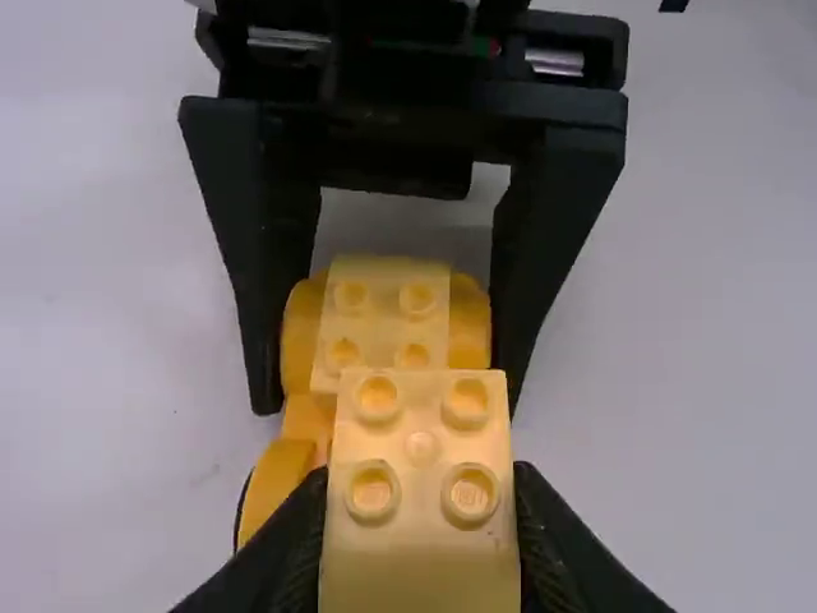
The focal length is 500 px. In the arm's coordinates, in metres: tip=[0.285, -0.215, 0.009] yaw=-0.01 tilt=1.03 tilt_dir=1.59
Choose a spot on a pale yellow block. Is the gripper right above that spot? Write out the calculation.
Pale yellow block: pixel (421, 549)
Spot straight below the gripper: (421, 492)
Offset right in the picture ≈ 0.000 m
Offset up in the picture ≈ -0.011 m
Picture right, in the arm's axes = (cos(yaw), sin(yaw)) = (cos(-0.01), sin(-0.01)) = (1.000, -0.010)
Picture up, in the arm's axes = (-sin(yaw), cos(yaw)) = (0.010, 1.000)
Move = offset right × picture right + offset up × picture up = 0.000 × (1.000, -0.010) + (-0.011) × (0.010, 1.000) = (0.000, -0.011) m
Goal = tip + move = (0.285, -0.215) + (0.000, -0.011) = (0.285, -0.226) m
Length of the move = √(0.000² + (-0.011)²) = 0.011 m
Lined up (within 0.02 m)? 0.011 < 0.02, so yes
